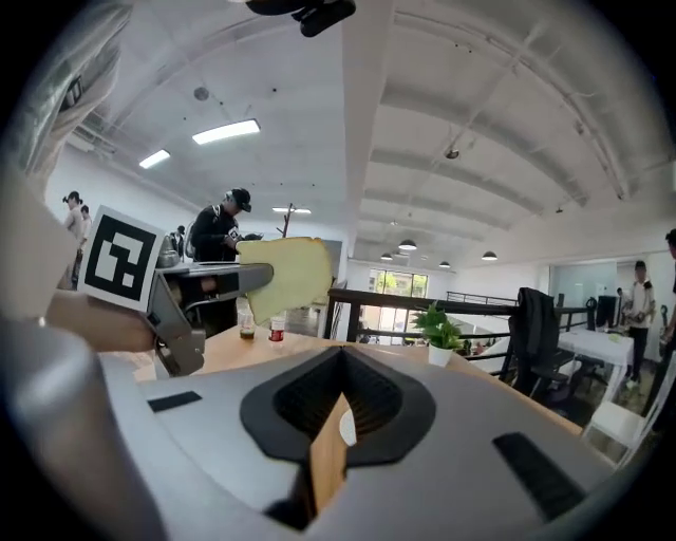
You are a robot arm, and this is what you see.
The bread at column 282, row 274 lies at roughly 0.20 m from the camera.
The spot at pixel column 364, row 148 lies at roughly 1.14 m from the camera.
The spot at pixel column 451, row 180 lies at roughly 3.11 m from the camera.
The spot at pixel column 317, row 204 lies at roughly 5.59 m from the camera.
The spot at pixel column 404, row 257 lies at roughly 7.14 m from the camera.
